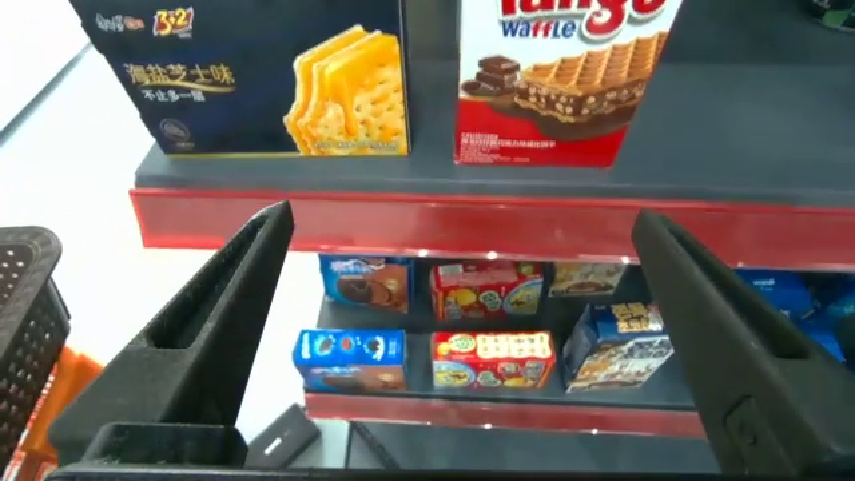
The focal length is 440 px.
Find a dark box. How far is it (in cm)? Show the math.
Position in the image: (254, 75)
Edge pixels: (118, 77), (405, 77)
Span in pixels = 405 - 118 = 287 px
Actual span ~ 15.7 cm
Distance = focal length * actual span / span in pixels = 440 * 15.7 / 287 = 24.1 cm
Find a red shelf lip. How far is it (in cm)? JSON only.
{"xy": [352, 222], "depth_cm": 27.0}
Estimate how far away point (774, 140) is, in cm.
27.9
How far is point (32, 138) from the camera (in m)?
1.800
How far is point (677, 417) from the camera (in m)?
0.575
